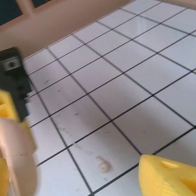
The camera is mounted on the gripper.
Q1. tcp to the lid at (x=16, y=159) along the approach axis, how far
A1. roughly 0.7 cm

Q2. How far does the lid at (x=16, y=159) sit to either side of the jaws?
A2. 2.7 cm left

